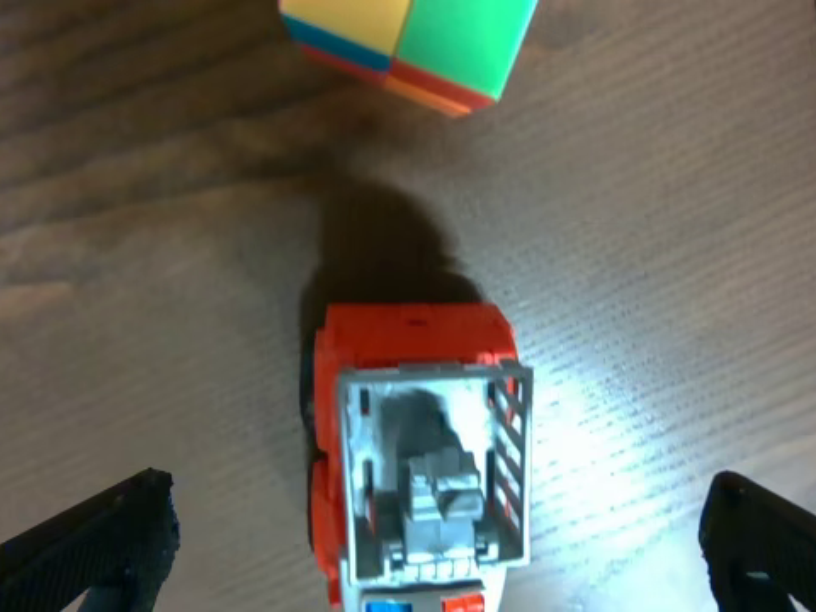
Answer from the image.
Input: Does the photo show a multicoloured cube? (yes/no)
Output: yes
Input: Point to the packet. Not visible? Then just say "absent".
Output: absent
